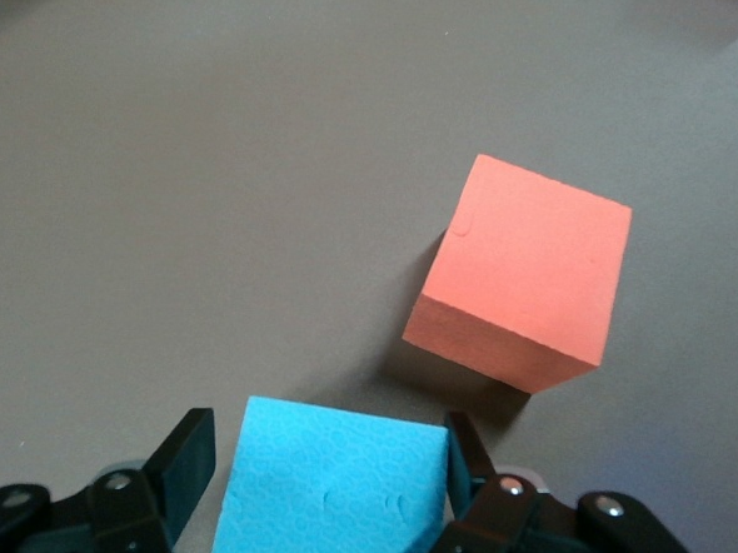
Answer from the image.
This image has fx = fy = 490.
Query: Distance and direction, both horizontal and vertical, from the gripper's aim to the orange block at [514, 304] (cm)?
Result: right: 6.1 centimeters and up: 4.9 centimeters
Query: How far apart are the jaw tips and the light blue block at [328, 481] (cm)?
Result: 3.3 centimeters
